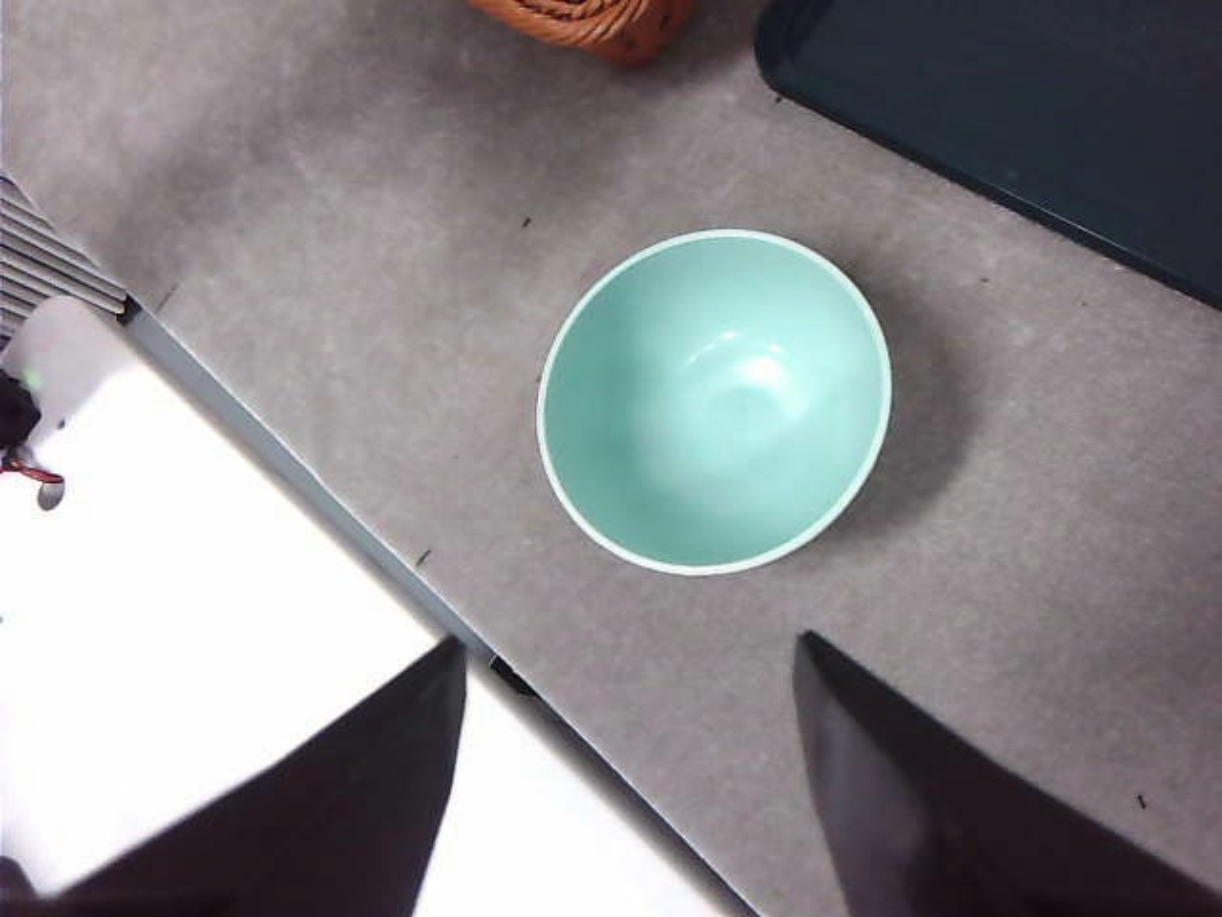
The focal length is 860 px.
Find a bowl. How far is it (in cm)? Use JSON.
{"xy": [715, 386], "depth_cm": 34.2}
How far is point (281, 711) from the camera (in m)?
0.371
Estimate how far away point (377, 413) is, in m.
0.395
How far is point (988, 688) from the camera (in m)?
0.285
